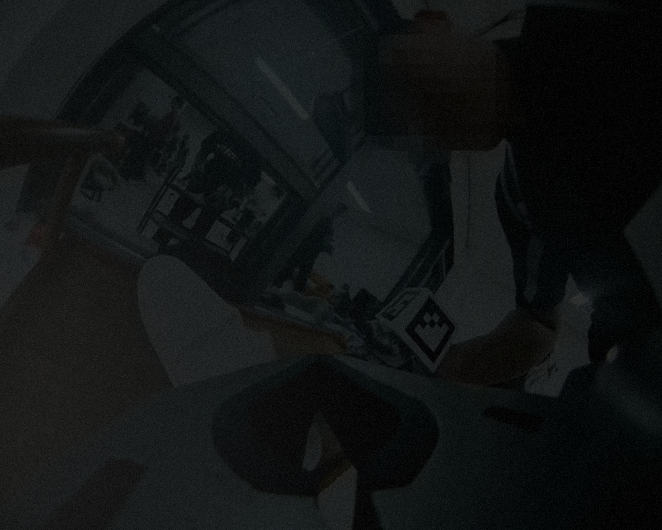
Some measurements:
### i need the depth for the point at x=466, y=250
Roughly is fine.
The image puts the point at x=466, y=250 at a depth of 275 centimeters.

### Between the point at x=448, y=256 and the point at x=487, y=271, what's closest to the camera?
Depth-wise, of the point at x=448, y=256 and the point at x=487, y=271, the nearer is the point at x=448, y=256.

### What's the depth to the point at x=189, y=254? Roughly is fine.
From where the picture was taken, the point at x=189, y=254 is about 71 centimeters away.

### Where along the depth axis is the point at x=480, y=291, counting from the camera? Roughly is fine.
From the lens, the point at x=480, y=291 is about 308 centimeters away.

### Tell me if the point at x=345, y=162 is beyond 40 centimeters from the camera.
Yes

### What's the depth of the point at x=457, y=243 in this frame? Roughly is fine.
The range from the camera to the point at x=457, y=243 is 233 centimeters.

